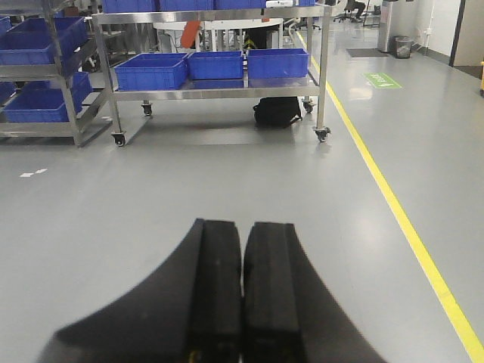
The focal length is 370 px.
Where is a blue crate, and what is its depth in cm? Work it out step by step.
Location: (266, 63)
Endpoints: (248, 64), (308, 62)
Apparent size = √((308 - 248)² + (64 - 62)²) = 60 px
Physical size ≈ 43.6 cm
Depth = focal length · physical size / apparent size = 370 · 43.6 / 60 = 268.9 cm
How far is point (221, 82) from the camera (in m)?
2.709
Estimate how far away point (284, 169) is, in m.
2.202
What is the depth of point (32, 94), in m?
2.861
